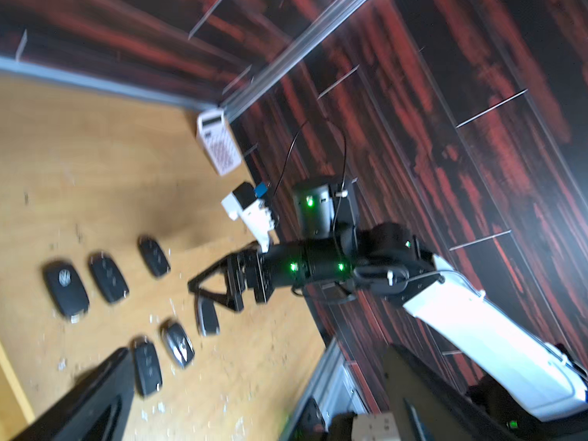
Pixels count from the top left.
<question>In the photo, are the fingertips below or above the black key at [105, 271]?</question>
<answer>Below.</answer>
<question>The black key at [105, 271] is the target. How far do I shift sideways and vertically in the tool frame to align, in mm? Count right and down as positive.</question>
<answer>(-216, 155)</answer>
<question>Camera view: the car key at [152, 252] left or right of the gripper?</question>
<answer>left</answer>
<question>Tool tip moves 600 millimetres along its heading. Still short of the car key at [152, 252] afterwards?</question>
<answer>No.</answer>
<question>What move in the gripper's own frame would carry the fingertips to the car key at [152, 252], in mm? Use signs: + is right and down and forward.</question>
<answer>(-176, 171, 303)</answer>
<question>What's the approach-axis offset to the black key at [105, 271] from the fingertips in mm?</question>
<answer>236</answer>
